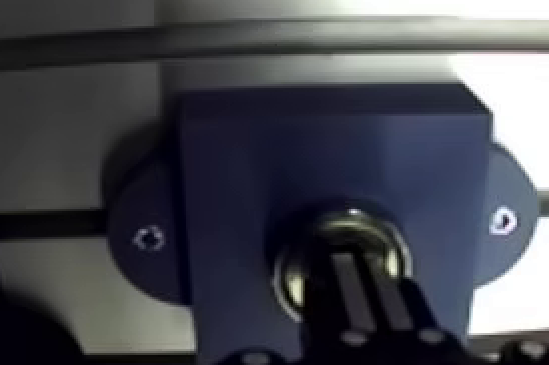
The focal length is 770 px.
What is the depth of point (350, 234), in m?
0.178
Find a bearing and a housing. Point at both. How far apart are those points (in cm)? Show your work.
Bearing: at (342, 252), depth: about 17.7 cm
Housing: at (238, 178), depth: about 17.9 cm
Difference in the image plane: about 3.0 cm
Depth difference = 17.9 - 17.7 = 0.2 cm
Total distance = sqrt(difference in the image plane^2 + depth difference^2) = sqrt(3.0^2 + 0.2^2) = 3.0 cm
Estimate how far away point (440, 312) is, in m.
0.194
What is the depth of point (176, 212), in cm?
19.7
